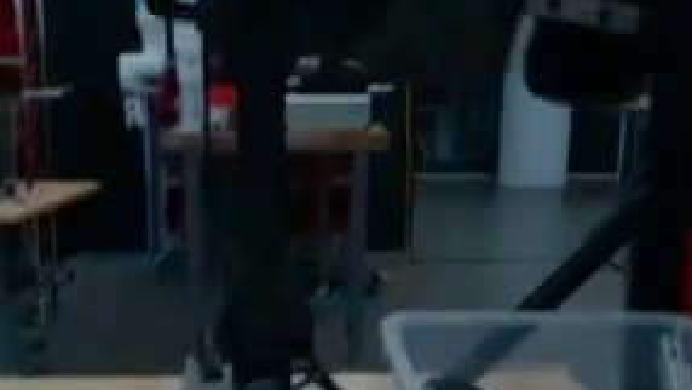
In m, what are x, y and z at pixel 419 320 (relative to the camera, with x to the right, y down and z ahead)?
(0.058, 0.101, 0.625)

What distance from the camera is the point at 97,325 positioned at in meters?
3.36

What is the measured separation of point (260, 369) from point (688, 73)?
1.437 feet

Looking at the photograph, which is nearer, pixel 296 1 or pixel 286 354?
pixel 296 1

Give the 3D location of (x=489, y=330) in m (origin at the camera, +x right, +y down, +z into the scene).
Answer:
(0.117, 0.112, 0.647)

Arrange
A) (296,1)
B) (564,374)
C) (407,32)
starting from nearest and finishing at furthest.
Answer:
1. (407,32)
2. (296,1)
3. (564,374)

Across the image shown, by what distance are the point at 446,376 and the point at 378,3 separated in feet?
1.44

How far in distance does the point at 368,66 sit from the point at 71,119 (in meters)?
3.60

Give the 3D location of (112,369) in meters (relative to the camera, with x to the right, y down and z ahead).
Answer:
(-0.894, 0.664, 2.880)

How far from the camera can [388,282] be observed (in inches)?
154.91

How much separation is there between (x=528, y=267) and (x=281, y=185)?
368.8 cm

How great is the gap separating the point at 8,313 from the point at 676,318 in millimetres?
2669

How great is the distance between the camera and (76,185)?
2.96 meters

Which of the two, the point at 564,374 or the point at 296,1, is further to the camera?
the point at 564,374

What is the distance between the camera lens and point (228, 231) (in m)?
0.69

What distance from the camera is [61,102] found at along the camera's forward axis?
3.60 meters

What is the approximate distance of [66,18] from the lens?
361.6 centimetres

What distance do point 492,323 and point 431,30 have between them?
43.1cm

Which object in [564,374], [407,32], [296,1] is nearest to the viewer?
[407,32]

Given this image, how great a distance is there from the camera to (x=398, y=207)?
3.91 metres

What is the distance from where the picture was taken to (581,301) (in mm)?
734

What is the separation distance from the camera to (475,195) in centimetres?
548.4
